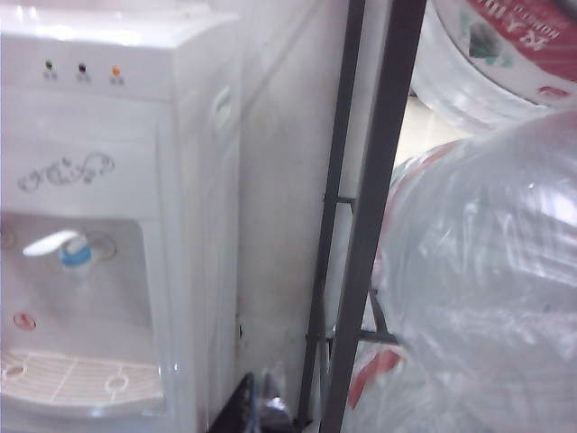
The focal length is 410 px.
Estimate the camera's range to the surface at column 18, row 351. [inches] That's 20.0 in.
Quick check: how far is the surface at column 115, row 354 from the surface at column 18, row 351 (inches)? 4.9 in
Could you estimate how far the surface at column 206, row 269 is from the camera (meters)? 0.477 m.
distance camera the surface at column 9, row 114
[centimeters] 31.5 cm or so.
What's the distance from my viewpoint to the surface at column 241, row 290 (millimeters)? Depth: 778 mm.
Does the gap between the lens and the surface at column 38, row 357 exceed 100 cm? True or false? False
